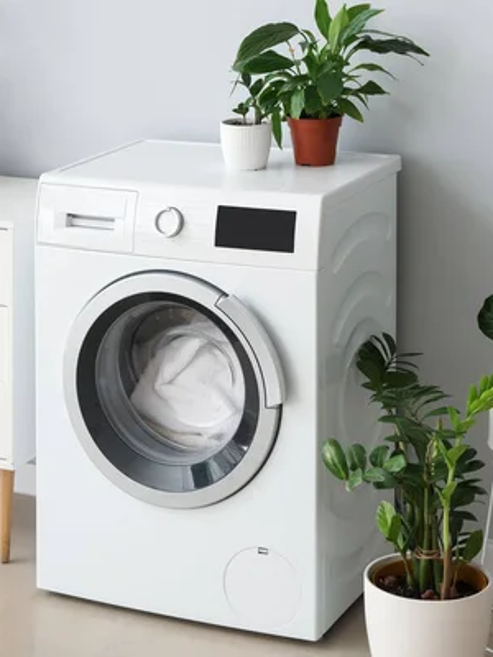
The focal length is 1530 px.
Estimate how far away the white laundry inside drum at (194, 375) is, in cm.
295.1
